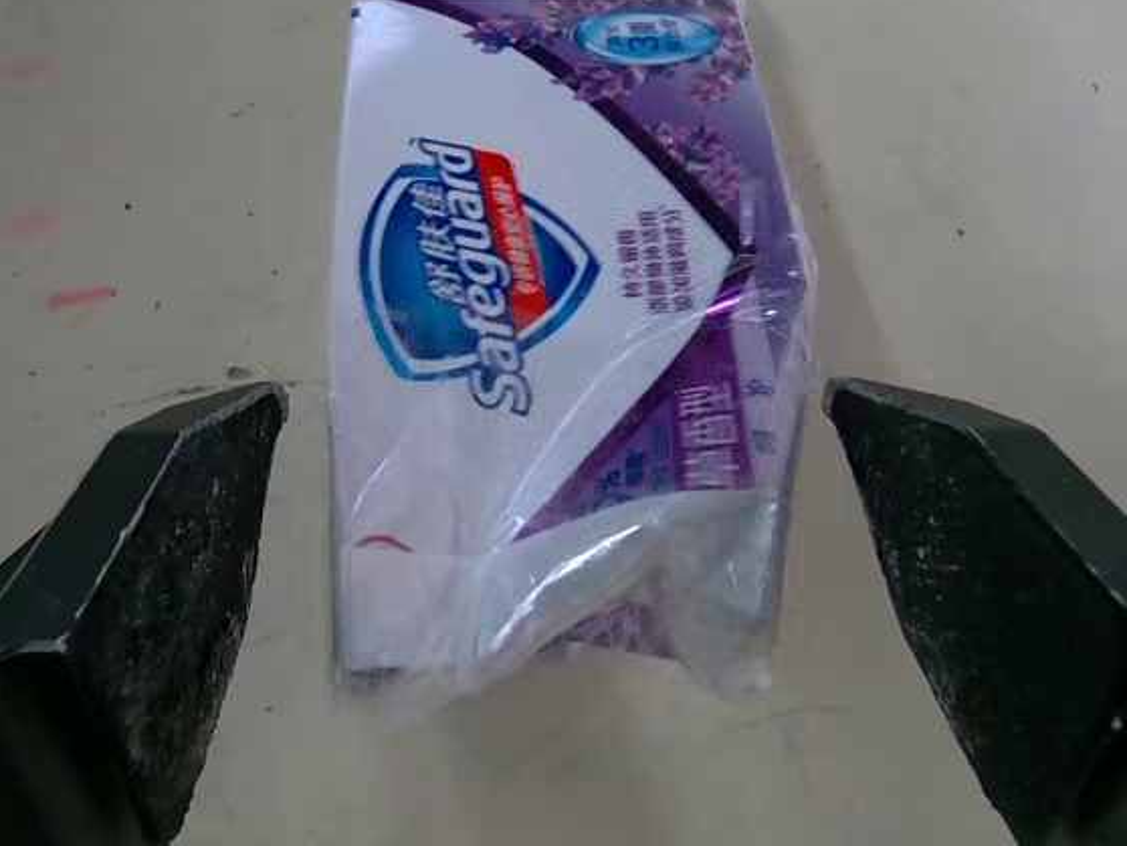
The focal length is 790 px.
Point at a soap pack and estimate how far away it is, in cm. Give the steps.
Position in the image: (544, 342)
Edges: (332, 285), (812, 285)
Span in the image = 812 - 332 = 480 px
Real span: about 5.9 cm
Distance = focal length * real span / span in the image = 790 * 5.9 / 480 = 9.7 cm
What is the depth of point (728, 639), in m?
0.09
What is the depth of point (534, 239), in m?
0.10
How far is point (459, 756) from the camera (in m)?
0.10
